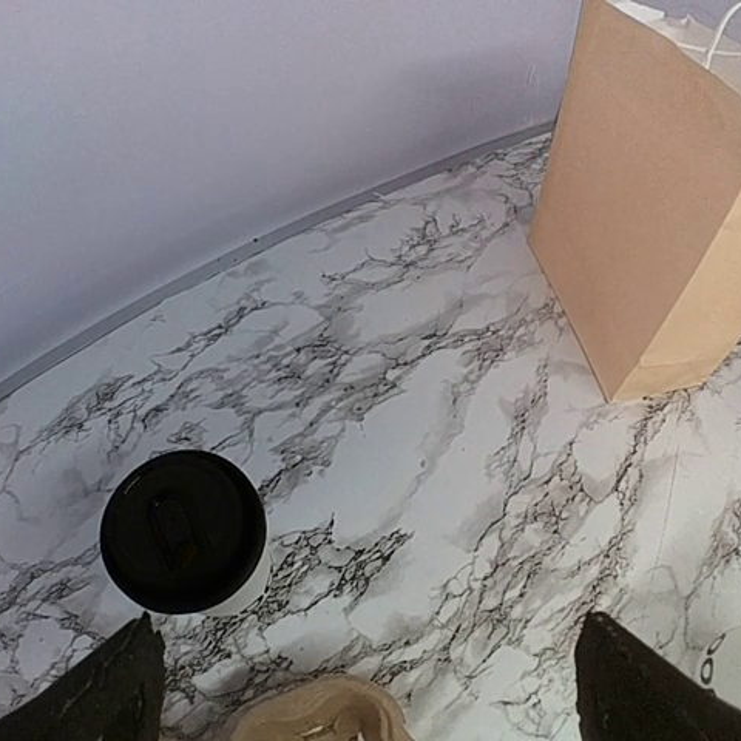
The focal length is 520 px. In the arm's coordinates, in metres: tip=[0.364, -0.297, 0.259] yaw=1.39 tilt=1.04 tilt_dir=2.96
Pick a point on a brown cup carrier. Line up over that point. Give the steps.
Brown cup carrier: at (334, 709)
Going straight down, the gripper lands at: (368, 682)
Offset right in the picture ≈ -0.019 m
Offset up in the picture ≈ -0.017 m
Picture right, in the arm's axes = (cos(yaw), sin(yaw)) = (cos(1.39), sin(1.39)) = (0.180, 0.984)
Picture up, in the arm's axes = (-sin(yaw), cos(yaw)) = (-0.984, 0.180)
Move = offset right * picture right + offset up * picture up = -0.019 * (0.180, 0.984) + (-0.017) * (-0.984, 0.180) = (0.013, -0.022) m
New position = tip + move = (0.364, -0.297) + (0.013, -0.022) = (0.377, -0.319) m
Length of the move = sqrt(0.013^2 + (-0.022)^2) = 0.026 m
Lined up before moving (within 0.02 m)? 0.026 >= 0.02, so no
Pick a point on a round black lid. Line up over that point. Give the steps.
Round black lid: at (184, 528)
Going straight down, the gripper lands at: (368, 682)
Offset right in the picture ≈ -0.089 m
Offset up in the picture ≈ 0.067 m
Picture right, in the arm's axes = (cos(yaw), sin(yaw)) = (cos(1.39), sin(1.39)) = (0.180, 0.984)
Picture up, in the arm's axes = (-sin(yaw), cos(yaw)) = (-0.984, 0.180)
Move = offset right * picture right + offset up * picture up = -0.089 * (0.180, 0.984) + 0.067 * (-0.984, 0.180) = (-0.082, -0.076) m
New position = tip + move = (0.364, -0.297) + (-0.082, -0.076) = (0.282, -0.373) m
Length of the move = sqrt((-0.082)^2 + (-0.076)^2) = 0.112 m
Lined up before moving (within 0.02 m)? 0.112 >= 0.02, so no
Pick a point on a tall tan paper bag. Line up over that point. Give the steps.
Tall tan paper bag: at (695, 181)
Going straight down, the gripper lands at: (368, 682)
Offset right in the picture ≈ 0.206 m
Offset up in the picture ≈ 0.240 m
Picture right, in the arm's axes = (cos(yaw), sin(yaw)) = (cos(1.39), sin(1.39)) = (0.180, 0.984)
Picture up, in the arm's axes = (-sin(yaw), cos(yaw)) = (-0.984, 0.180)
Move = offset right * picture right + offset up * picture up = 0.206 * (0.180, 0.984) + 0.240 * (-0.984, 0.180) = (-0.199, 0.246) m
New position = tip + move = (0.364, -0.297) + (-0.199, 0.246) = (0.165, -0.051) m
Length of the move = sqrt((-0.199)^2 + 0.246^2) = 0.316 m
Lined up before moving (within 0.02 m)? 0.316 >= 0.02, so no
